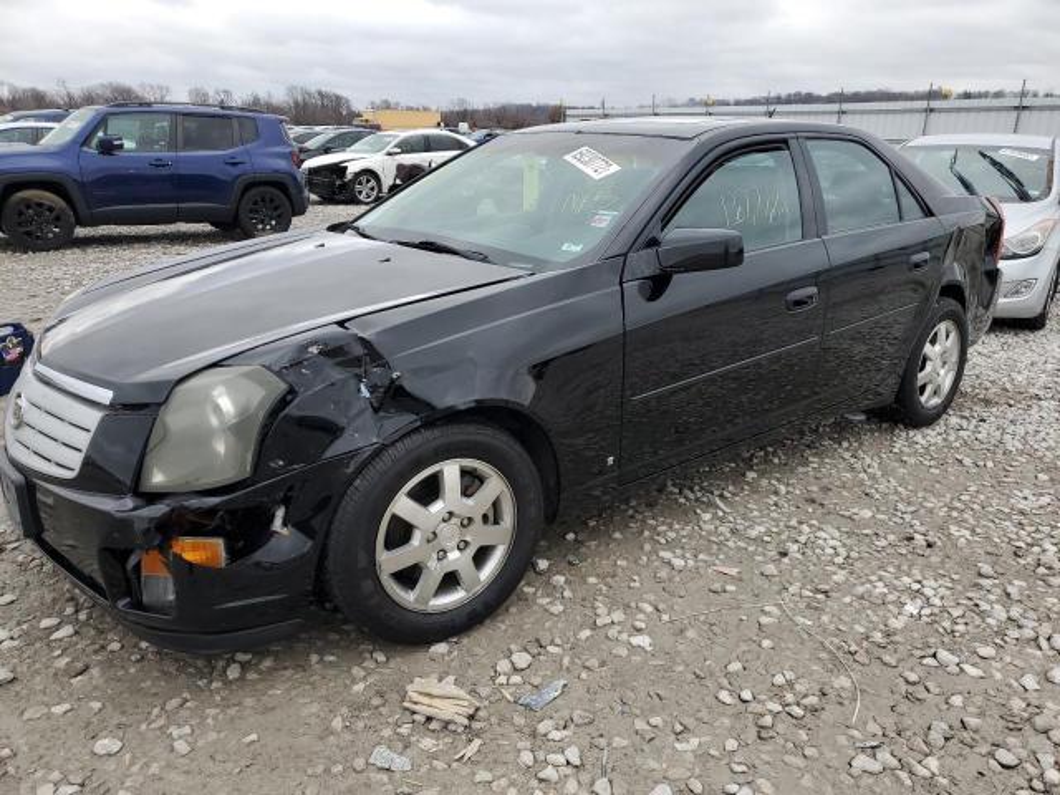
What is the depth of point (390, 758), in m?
2.125
